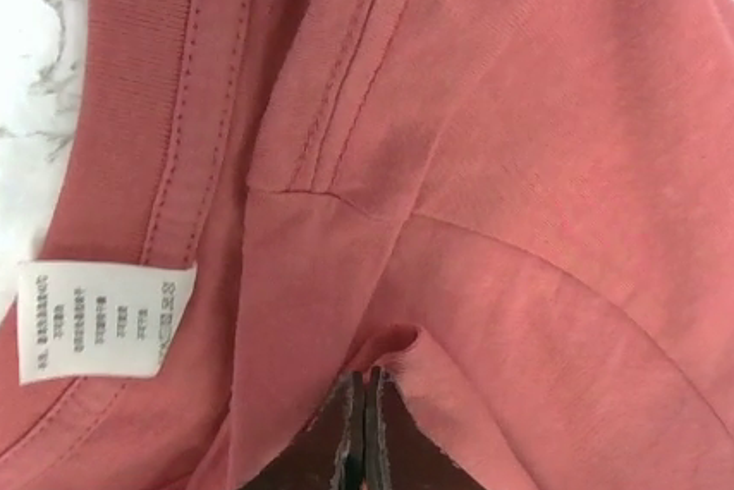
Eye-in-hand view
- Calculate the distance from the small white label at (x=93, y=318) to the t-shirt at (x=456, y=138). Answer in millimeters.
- 88 millimeters
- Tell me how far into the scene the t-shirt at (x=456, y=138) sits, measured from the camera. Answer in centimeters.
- 15.0 centimeters
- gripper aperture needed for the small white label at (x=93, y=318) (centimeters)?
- 3.2 centimeters
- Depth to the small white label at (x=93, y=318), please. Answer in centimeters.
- 14.2 centimeters
